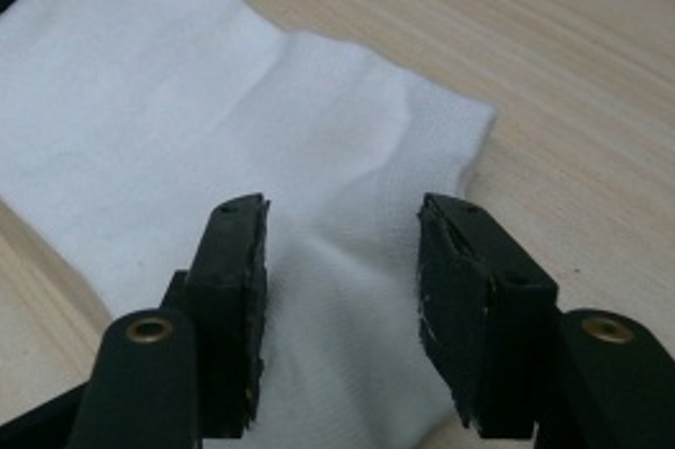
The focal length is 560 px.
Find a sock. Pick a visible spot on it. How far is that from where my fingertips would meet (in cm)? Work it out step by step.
Where the fingertips would meet: pixel (338, 237), depth ≈ 11.2 cm
Sock: pixel (137, 91), depth ≈ 14.2 cm
Forward = object depth - fingertip depth = 14.2 - 11.2 = 3.0 cm
Right of the fingertips ≈ -4.9 cm
Down from the fingertips ≈ -3.5 cm
Total distance = sqrt(forward^2 + right^2 + down^2) = sqrt(3.0^2 + (-4.9)^2 + (-3.5)^2) = 6.7 cm
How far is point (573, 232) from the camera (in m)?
0.122
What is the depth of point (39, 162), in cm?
13.2
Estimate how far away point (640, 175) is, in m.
0.127
